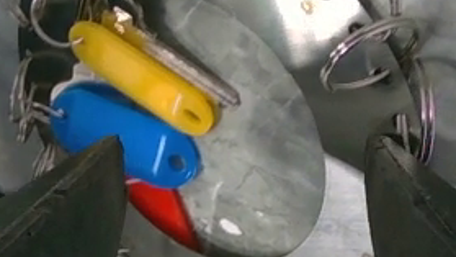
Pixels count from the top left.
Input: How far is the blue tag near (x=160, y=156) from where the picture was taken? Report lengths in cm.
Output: It's about 18.8 cm away.
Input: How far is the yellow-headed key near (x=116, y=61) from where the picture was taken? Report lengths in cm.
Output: It's about 17.9 cm away.
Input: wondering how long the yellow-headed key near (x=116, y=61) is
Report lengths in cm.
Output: Roughly 5.0 cm.
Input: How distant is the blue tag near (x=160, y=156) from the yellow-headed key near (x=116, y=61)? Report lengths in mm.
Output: Just about 31 mm.
